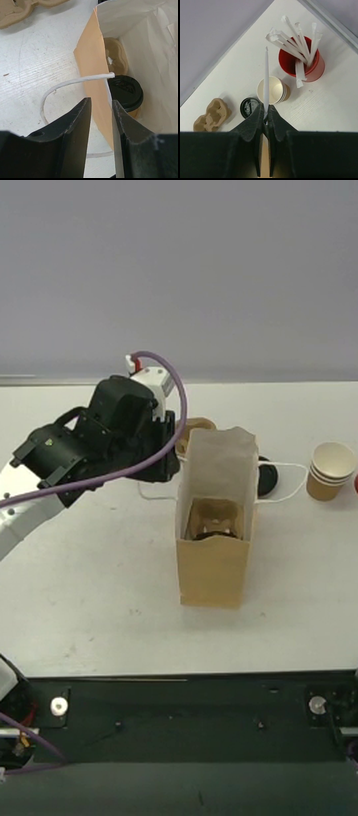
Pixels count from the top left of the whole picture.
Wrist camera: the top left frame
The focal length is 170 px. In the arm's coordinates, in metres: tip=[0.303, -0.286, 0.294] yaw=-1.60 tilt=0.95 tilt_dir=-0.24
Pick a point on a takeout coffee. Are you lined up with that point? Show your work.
Takeout coffee: pixel (127, 93)
Going straight down, the gripper lands at: (73, 93)
Offset right in the picture: about 0.097 m
Offset up in the picture: about 0.004 m
Picture right, in the arm's axes = (cos(yaw), sin(yaw)) = (cos(-1.60), sin(-1.60)) = (-0.029, -1.000)
Picture up, in the arm's axes = (-sin(yaw), cos(yaw)) = (1.000, -0.029)
Move = offset right * picture right + offset up * picture up = 0.097 * (-0.029, -1.000) + 0.004 * (1.000, -0.029) = (0.001, -0.097) m
Target = tip + move = (0.303, -0.286) + (0.001, -0.097) = (0.304, -0.383) m
Length of the move = sqrt(0.001^2 + (-0.097)^2) = 0.097 m
Lined up (within 0.02 m)? 0.097 >= 0.02, so no
